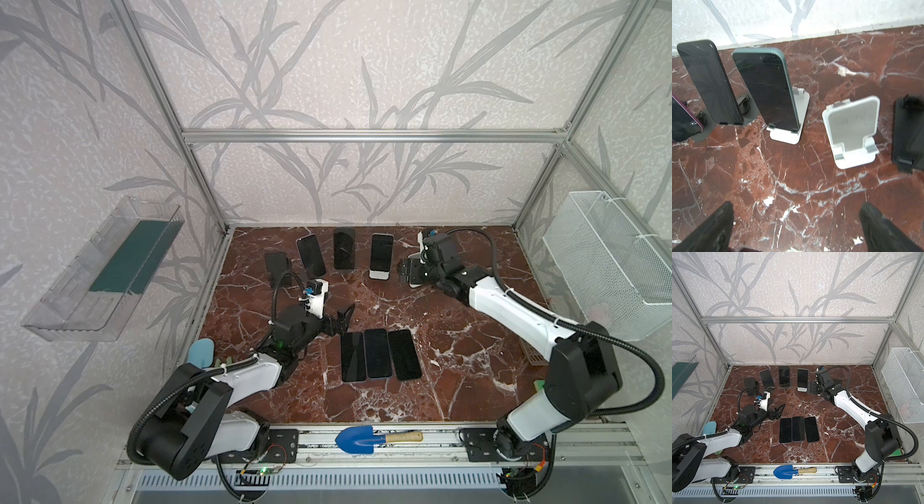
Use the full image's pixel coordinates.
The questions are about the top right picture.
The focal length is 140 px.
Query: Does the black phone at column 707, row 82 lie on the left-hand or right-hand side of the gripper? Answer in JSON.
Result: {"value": "left"}
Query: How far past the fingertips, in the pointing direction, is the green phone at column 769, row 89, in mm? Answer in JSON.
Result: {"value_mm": 139}
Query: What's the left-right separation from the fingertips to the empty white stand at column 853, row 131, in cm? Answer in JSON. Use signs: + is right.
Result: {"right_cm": 7.8}
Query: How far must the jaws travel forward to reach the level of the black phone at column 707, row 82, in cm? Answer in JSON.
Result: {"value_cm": 19.9}
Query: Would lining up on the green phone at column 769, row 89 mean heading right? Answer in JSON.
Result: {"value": false}
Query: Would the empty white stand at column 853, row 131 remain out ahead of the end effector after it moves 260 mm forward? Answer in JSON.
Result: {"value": false}
